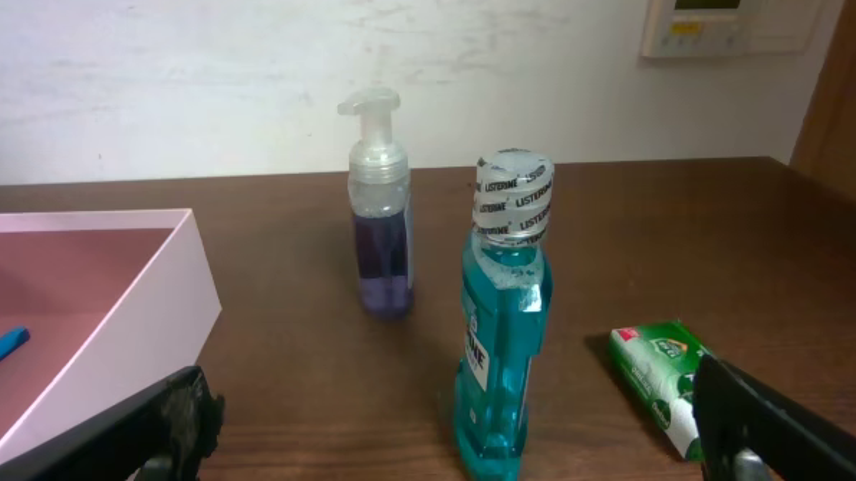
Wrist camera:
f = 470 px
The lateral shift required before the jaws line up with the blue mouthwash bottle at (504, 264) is 2.9 cm right.
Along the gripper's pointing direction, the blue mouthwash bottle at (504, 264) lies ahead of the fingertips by 9.4 cm.
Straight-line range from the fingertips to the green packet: 24.9 cm.
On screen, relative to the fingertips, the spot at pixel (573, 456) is lower.
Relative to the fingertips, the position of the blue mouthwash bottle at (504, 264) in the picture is higher.
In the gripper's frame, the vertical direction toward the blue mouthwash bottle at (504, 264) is down.
